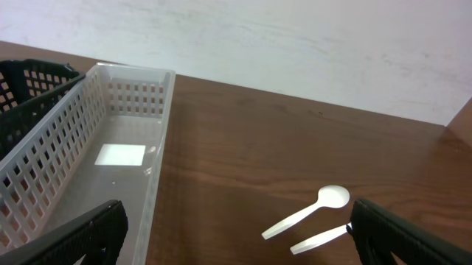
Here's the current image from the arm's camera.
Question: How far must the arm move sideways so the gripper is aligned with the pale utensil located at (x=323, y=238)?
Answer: Something like 10.4 centimetres right.

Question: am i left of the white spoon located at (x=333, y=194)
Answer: Yes.

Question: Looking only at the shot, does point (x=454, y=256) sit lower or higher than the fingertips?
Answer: In the shot, point (x=454, y=256) appears lower than the fingertips.

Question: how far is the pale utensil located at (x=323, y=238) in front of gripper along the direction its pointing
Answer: 13.1 centimetres ahead.

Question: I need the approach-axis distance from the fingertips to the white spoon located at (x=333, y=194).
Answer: About 19.9 centimetres, forward only.

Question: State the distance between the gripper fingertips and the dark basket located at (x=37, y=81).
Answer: 41.0 centimetres from the fingertips.

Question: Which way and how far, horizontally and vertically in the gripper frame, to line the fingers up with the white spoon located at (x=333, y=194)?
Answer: It's 14.0 centimetres right and 15.0 centimetres down.

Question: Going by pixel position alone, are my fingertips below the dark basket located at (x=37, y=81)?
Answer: Yes.

